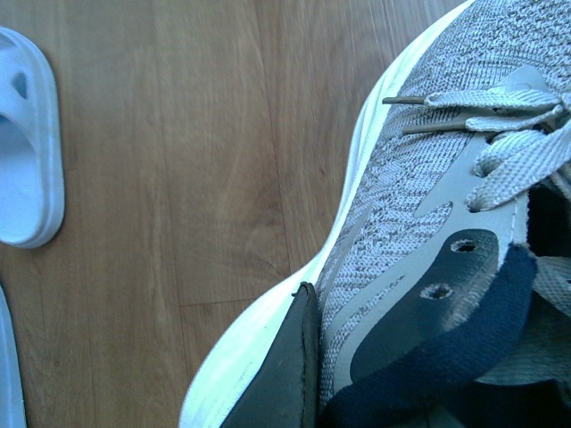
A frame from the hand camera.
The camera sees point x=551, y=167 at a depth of 2.8 in.
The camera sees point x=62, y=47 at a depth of 14.6 in.
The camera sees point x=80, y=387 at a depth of 15.9 in.
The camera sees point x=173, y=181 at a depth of 13.0 in.
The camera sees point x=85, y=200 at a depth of 14.8 in.
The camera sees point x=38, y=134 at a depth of 14.6 in.
